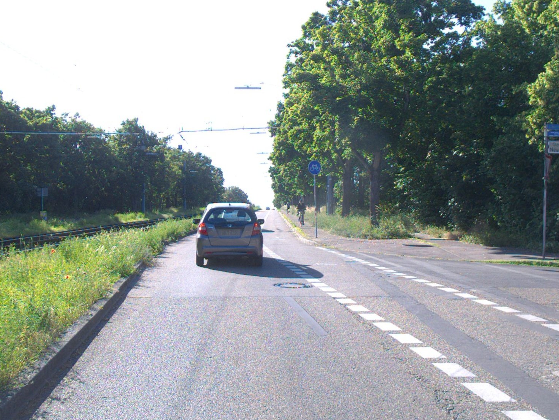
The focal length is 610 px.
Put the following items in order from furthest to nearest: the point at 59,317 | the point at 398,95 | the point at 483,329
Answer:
1. the point at 398,95
2. the point at 483,329
3. the point at 59,317

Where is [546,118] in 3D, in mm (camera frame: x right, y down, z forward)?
(8120, -2668, 18904)

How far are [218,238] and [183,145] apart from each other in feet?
114

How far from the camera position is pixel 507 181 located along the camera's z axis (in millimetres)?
22520

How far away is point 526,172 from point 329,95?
7.69 meters

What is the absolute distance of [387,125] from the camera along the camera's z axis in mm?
26455

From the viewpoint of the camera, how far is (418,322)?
793cm

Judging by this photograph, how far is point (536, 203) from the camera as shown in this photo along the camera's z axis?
70.1 feet

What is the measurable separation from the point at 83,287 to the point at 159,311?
113 cm

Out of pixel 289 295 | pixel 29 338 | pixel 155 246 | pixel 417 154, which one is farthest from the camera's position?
pixel 417 154

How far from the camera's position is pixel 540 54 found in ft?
83.6

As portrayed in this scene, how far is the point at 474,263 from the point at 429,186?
50.2 ft

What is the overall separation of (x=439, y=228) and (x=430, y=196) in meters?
4.55

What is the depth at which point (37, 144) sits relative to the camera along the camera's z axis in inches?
2051

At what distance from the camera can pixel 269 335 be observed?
23.4 ft

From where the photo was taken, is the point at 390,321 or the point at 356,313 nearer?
the point at 390,321

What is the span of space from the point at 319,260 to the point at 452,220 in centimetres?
1280

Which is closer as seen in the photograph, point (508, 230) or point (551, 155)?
point (551, 155)

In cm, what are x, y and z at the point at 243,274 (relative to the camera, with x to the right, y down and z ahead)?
(-78, 130, 1305)

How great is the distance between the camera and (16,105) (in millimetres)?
58811

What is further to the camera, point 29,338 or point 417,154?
point 417,154

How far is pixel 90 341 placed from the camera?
664 cm

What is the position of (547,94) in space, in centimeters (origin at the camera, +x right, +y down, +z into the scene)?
(790, -324, 1831)
